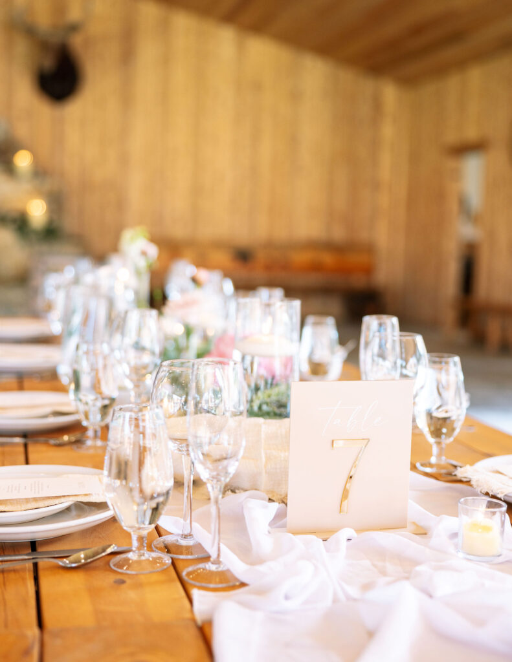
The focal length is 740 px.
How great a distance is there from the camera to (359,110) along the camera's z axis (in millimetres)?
9617

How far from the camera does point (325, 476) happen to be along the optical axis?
2.70 feet

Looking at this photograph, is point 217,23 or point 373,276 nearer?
point 217,23

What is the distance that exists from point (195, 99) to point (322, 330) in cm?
755

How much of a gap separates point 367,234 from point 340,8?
330cm

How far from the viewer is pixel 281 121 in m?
9.18

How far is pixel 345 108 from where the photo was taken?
9523mm

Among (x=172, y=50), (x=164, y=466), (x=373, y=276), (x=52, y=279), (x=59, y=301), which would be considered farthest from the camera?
(x=373, y=276)

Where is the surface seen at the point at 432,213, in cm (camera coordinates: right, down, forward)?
(226, -150, 945)

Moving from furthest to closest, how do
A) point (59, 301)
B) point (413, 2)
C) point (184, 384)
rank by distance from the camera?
point (413, 2) → point (59, 301) → point (184, 384)

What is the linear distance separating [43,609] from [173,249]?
27.1ft

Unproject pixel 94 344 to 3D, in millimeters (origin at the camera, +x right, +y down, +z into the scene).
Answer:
(-263, 22, 1198)

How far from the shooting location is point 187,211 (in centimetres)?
889

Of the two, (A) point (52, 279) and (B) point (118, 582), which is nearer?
(B) point (118, 582)

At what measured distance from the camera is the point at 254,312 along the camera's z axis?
1.33 meters

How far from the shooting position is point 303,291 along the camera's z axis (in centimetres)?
973

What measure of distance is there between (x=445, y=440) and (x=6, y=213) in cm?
724

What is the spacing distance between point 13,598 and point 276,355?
0.68m

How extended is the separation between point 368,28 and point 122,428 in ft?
26.4

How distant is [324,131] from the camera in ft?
31.0

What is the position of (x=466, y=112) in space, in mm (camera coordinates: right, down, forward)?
(2432, -2533, 8539)

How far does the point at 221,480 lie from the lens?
75 cm

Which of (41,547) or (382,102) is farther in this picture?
(382,102)
